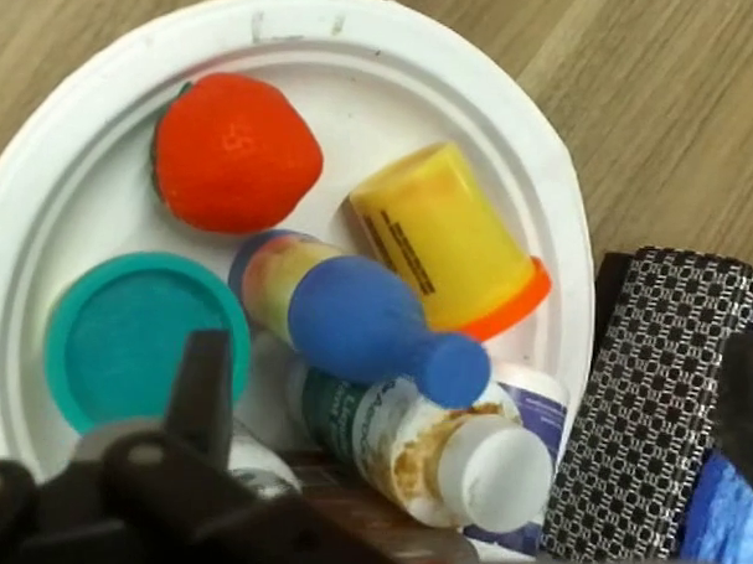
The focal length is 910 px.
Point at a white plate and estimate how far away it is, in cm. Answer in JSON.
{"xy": [303, 10], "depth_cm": 26.7}
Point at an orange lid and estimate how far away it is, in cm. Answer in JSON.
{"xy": [511, 306], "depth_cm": 27.2}
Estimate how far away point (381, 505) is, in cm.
25.1
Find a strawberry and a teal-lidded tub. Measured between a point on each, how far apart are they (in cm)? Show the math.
Strawberry: at (235, 155), depth ≈ 24.0 cm
Teal-lidded tub: at (143, 337), depth ≈ 22.3 cm
Gap across the image ≈ 5.1 cm
Depth gap = 24.0 − 22.3 = 1.7 cm
Straight-line distance = √(gap across the image² + depth gap²) = √(5.1² + 1.7²) = 5.4 cm
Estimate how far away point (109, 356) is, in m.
0.220
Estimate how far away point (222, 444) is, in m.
0.134
